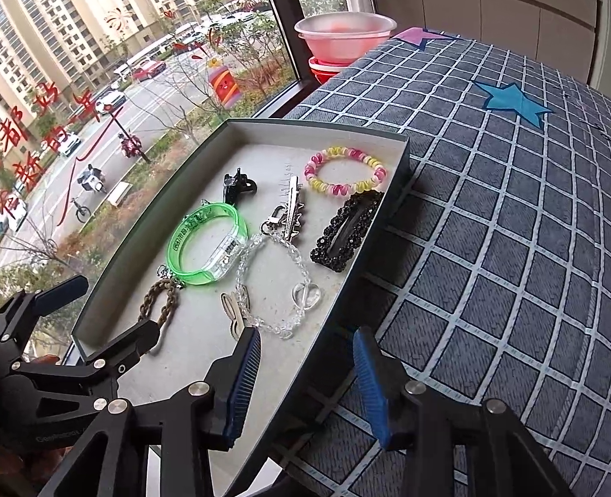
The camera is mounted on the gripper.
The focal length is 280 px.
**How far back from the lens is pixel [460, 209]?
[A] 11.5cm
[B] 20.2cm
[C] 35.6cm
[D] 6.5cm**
[B]

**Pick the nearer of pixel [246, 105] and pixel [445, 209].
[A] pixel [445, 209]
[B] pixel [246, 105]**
[A]

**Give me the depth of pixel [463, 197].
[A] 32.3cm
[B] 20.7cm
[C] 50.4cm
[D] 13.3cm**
[B]

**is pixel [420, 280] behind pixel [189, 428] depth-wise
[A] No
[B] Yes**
[B]

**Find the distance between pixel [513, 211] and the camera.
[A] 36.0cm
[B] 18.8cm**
[B]

